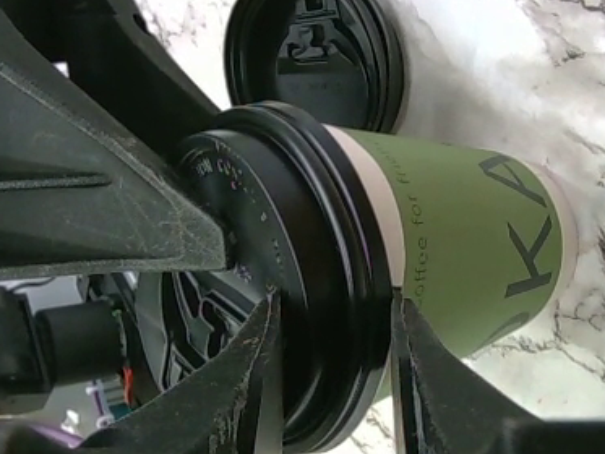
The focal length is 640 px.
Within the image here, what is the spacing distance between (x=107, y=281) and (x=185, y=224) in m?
0.43

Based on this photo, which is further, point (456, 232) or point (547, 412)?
point (547, 412)

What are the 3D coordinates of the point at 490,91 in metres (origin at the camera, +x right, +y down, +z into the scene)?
(0.071, -0.051, 0.234)

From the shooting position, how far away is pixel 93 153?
15.8cm

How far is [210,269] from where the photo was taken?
0.15 meters

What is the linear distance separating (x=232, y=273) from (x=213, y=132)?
33 millimetres

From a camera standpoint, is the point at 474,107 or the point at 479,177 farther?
the point at 474,107

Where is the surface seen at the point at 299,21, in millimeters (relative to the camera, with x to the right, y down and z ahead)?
(-1, -92, 289)

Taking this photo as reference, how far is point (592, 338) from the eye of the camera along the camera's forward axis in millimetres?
209

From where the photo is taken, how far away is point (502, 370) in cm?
24.1

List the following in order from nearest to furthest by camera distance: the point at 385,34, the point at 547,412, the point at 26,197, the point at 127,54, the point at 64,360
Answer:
the point at 26,197
the point at 127,54
the point at 547,412
the point at 385,34
the point at 64,360

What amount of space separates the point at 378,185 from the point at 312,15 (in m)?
0.16

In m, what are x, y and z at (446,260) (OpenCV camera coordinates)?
(0.036, 0.008, 0.154)

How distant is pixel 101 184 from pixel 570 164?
14.9cm

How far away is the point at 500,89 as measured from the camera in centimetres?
23.0

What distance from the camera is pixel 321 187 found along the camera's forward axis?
13.6 centimetres

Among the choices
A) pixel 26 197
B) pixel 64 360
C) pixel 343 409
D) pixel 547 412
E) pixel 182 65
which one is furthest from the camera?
pixel 64 360

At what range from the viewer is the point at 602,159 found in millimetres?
200

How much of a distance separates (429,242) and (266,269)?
0.128 feet

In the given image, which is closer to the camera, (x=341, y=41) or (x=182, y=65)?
(x=341, y=41)

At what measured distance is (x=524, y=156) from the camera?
0.22m

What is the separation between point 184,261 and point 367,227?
0.151 ft

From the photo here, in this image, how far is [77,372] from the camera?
19.57 inches
